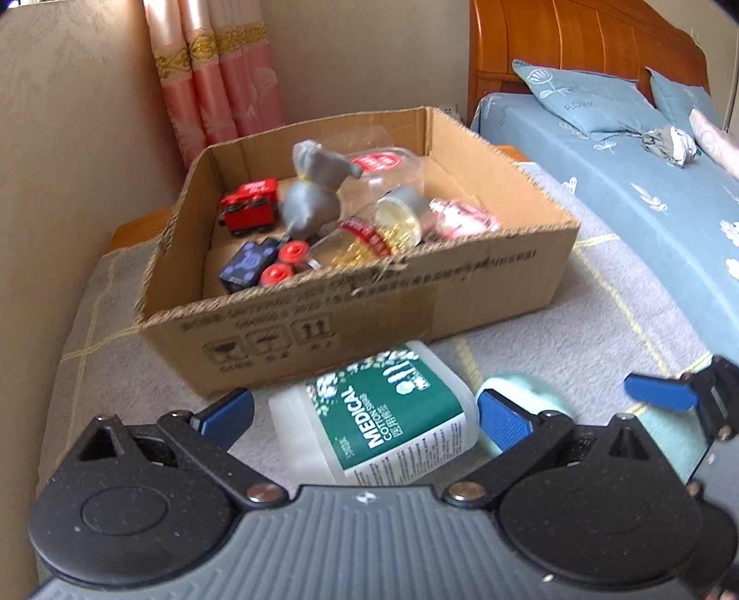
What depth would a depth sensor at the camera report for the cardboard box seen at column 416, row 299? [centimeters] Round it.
around 18 centimeters
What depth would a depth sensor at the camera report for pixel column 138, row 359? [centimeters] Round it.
around 22 centimeters
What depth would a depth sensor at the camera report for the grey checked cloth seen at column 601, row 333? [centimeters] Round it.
around 21 centimeters
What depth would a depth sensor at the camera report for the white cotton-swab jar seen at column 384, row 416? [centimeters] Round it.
around 13 centimeters
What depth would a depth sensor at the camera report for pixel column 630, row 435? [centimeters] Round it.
around 7 centimeters
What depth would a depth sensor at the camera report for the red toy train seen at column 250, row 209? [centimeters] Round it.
around 27 centimeters
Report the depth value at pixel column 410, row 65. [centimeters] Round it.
around 105 centimeters
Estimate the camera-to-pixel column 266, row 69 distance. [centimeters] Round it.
around 76 centimeters
